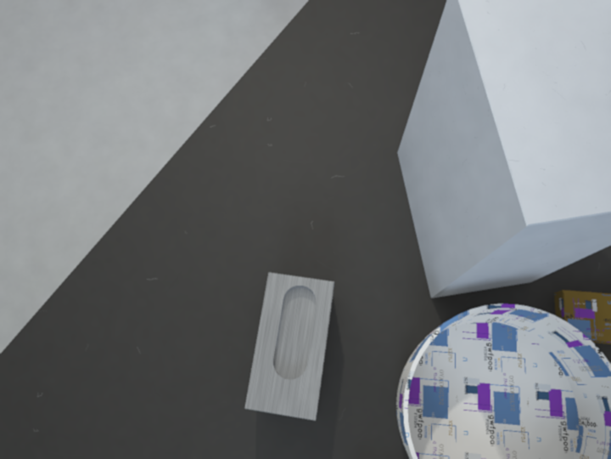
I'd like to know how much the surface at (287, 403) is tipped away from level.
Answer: 0 degrees
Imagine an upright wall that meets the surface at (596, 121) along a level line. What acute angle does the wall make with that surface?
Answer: 90 degrees
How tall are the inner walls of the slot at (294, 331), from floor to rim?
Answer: 1 cm
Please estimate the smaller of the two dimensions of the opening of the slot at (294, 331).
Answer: 3 cm
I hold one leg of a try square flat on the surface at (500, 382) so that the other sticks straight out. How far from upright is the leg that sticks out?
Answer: 0 degrees
